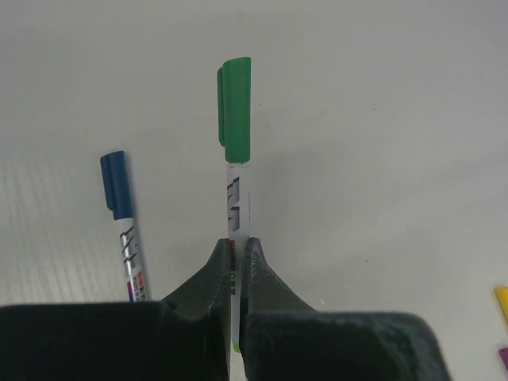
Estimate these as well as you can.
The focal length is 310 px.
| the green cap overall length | 41 mm |
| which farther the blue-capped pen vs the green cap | the blue-capped pen |
